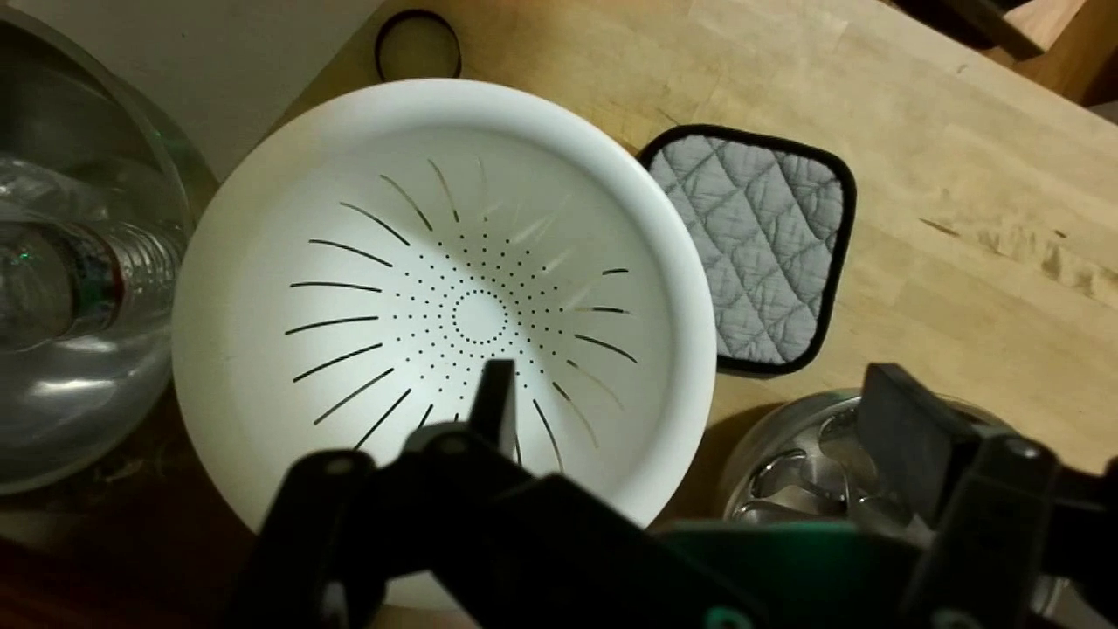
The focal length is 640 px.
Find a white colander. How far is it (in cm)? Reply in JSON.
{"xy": [440, 232], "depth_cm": 43.8}
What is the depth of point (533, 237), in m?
0.435
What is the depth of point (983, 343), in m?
0.481
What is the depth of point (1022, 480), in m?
0.105
